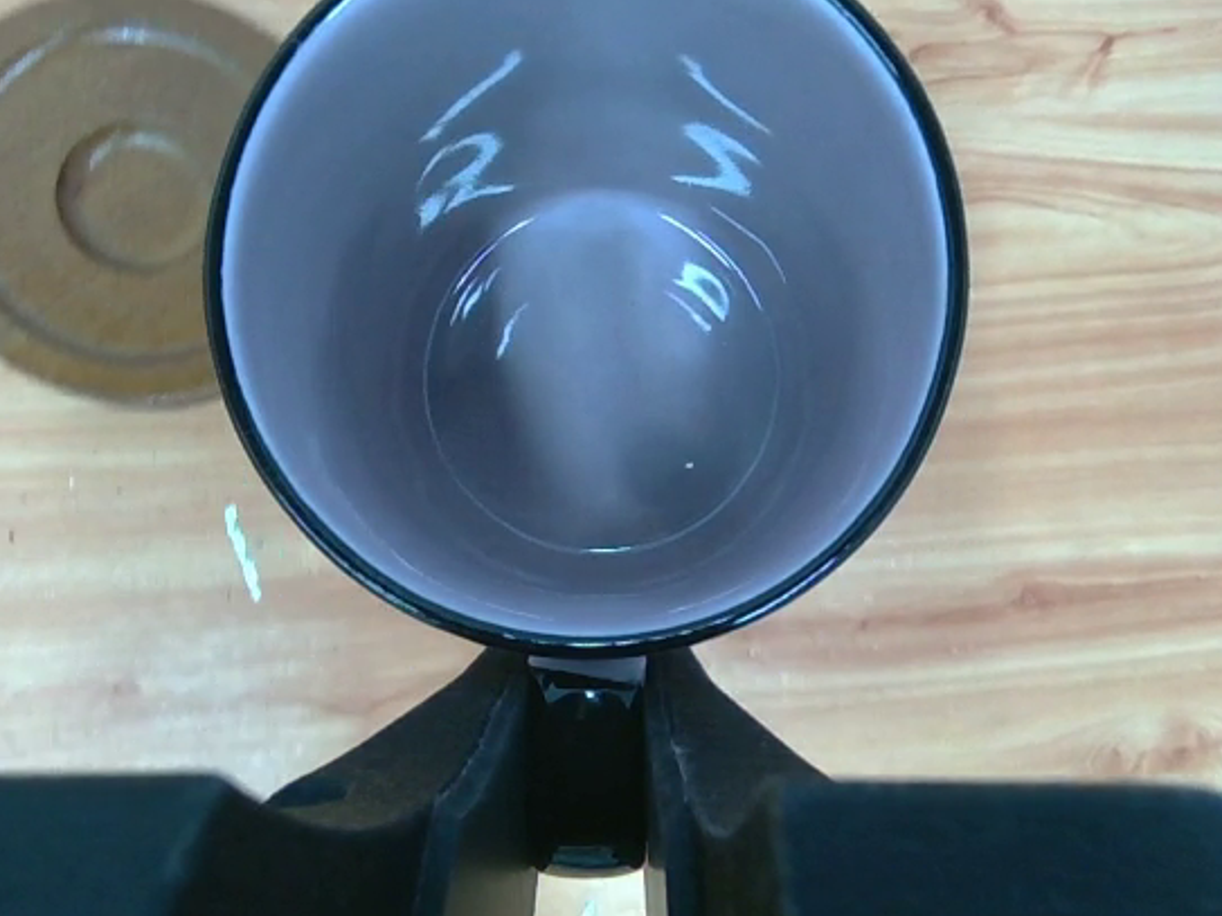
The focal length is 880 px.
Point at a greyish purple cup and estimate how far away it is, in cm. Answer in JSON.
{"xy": [586, 275], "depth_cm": 14.2}
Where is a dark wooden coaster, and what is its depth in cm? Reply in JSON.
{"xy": [77, 127], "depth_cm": 22.5}
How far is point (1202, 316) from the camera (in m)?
0.28
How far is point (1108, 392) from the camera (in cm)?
27.3
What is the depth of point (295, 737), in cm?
23.8
